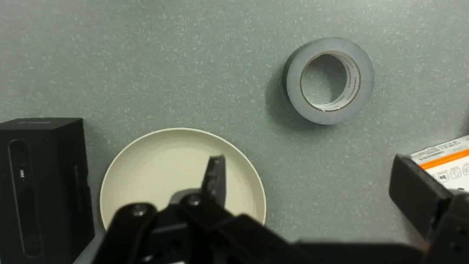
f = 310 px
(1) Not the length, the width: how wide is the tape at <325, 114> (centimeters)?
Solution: 11.7 centimeters
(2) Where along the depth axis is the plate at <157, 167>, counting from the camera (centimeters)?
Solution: 49.9 centimeters
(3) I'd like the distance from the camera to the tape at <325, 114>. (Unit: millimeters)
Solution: 443 millimeters
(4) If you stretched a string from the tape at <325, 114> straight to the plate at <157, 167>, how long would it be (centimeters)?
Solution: 27.1 centimeters
